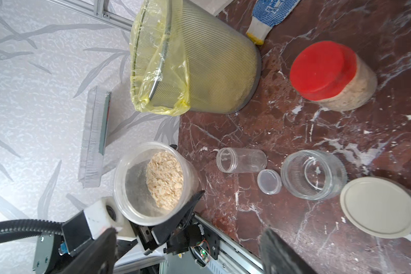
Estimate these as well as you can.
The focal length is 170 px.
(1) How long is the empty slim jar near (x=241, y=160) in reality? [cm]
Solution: I'd guess 12.8 centimeters.
